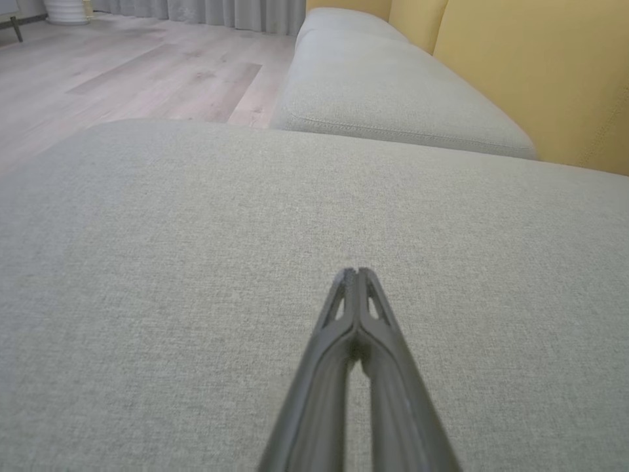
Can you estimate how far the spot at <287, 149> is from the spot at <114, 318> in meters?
Just about 0.256 m.
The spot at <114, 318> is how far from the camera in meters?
Maybe 0.196 m.
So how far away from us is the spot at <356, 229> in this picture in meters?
It's about 0.265 m away.
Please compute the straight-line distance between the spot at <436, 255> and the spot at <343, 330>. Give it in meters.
About 0.193 m, straight-line.
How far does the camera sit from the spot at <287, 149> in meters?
It's about 0.387 m away.
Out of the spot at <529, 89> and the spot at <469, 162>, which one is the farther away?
the spot at <529, 89>
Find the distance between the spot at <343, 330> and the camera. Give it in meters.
Depth: 0.075 m.
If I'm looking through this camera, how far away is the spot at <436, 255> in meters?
Its depth is about 0.246 m.
